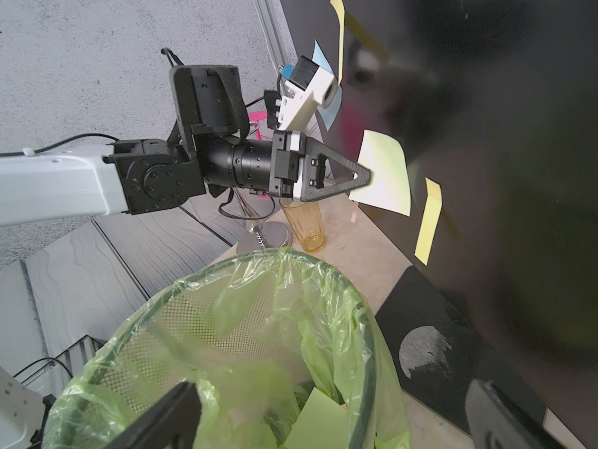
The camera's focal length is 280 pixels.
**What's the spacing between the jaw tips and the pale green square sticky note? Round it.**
approx. 23 centimeters

